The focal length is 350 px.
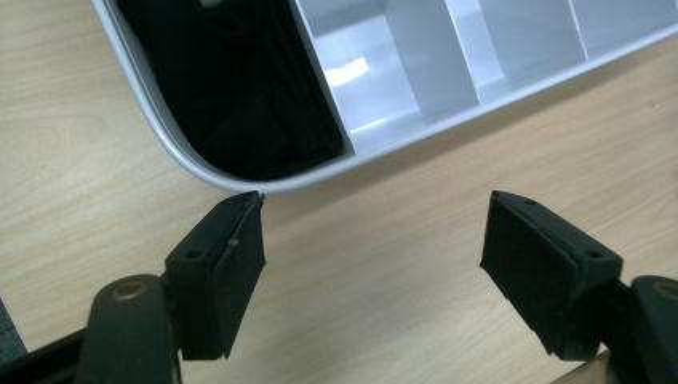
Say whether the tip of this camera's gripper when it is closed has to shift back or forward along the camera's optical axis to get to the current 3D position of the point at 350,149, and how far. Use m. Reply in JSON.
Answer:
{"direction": "forward", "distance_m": 0.028}

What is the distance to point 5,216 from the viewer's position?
160 millimetres

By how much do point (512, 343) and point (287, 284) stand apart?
0.156m

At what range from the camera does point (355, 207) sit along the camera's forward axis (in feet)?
0.654

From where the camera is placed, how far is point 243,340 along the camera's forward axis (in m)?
0.187

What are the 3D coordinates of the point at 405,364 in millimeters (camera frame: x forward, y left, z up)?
(210, -40, -104)

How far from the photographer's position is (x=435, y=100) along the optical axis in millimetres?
181

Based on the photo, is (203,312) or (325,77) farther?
(325,77)

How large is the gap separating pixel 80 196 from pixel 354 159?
14.0 cm

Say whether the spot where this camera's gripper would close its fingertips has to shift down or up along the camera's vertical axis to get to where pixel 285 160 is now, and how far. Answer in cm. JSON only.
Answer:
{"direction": "up", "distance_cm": 2.0}

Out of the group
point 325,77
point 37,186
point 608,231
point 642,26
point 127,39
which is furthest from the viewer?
point 608,231

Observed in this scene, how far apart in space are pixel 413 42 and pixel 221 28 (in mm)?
98

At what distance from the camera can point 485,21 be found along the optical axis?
0.688 ft

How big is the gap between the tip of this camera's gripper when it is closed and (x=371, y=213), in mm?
89

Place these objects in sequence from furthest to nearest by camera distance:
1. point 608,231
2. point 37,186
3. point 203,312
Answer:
point 608,231, point 37,186, point 203,312

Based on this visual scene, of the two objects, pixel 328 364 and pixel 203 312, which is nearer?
pixel 203 312

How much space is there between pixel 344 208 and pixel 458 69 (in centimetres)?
9.2

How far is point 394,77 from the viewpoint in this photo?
0.198m

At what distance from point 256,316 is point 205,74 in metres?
0.126

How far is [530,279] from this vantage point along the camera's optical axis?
0.262ft

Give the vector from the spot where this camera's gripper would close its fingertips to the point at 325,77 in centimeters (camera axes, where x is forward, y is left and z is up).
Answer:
(2.1, 1.5, 5.2)

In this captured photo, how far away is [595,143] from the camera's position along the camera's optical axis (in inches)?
9.34

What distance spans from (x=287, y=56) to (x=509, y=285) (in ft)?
0.377

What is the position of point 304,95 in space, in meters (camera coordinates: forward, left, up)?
(0.139, 0.014, 0.039)

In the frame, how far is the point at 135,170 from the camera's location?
172 mm

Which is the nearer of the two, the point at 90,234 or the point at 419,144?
the point at 90,234

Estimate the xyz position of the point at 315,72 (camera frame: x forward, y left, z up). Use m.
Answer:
(0.140, 0.010, 0.048)
